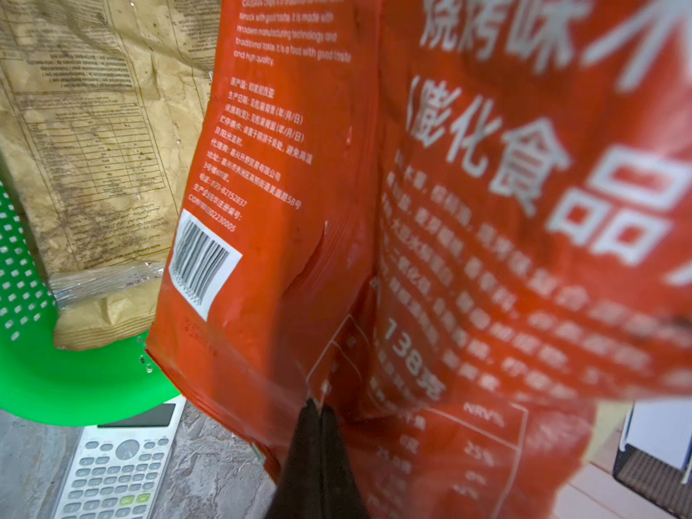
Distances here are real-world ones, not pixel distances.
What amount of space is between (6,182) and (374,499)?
25.7 cm

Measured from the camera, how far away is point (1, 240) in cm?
15.4

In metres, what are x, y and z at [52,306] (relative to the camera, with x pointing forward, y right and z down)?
(0.185, -0.207, 0.031)

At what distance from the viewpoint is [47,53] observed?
0.159 metres

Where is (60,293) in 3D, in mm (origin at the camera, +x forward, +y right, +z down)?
(171, -185, 21)

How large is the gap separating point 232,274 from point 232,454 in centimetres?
32.6

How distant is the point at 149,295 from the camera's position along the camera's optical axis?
0.212 metres

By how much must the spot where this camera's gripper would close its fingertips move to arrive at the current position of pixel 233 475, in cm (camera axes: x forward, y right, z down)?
(24.6, -12.8, 19.4)

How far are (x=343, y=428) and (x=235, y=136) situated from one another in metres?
0.102

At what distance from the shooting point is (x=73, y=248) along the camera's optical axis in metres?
0.175

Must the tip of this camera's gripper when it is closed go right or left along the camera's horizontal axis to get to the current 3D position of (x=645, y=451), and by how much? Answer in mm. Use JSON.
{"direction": "right", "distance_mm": 353}

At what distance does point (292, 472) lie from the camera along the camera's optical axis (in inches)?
2.60

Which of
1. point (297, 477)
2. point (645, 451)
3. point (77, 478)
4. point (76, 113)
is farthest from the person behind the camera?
point (645, 451)

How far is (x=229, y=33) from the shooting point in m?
0.107

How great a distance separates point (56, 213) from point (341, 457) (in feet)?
0.726

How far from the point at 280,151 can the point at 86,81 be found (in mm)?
184

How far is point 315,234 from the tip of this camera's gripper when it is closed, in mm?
57

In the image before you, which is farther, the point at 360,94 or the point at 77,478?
the point at 77,478

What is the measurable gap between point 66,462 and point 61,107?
0.894 feet

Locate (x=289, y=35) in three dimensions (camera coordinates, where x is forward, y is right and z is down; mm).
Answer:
(93, -19, -69)

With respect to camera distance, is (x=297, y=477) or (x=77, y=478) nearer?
(x=297, y=477)

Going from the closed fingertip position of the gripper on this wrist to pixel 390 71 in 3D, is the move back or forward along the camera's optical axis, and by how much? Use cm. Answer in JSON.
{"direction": "back", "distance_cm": 2.1}

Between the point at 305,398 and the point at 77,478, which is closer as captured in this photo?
the point at 305,398

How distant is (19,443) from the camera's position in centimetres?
21.5

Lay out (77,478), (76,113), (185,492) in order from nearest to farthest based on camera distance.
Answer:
(76,113)
(77,478)
(185,492)

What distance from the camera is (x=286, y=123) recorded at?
0.097 metres

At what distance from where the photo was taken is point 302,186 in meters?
0.095
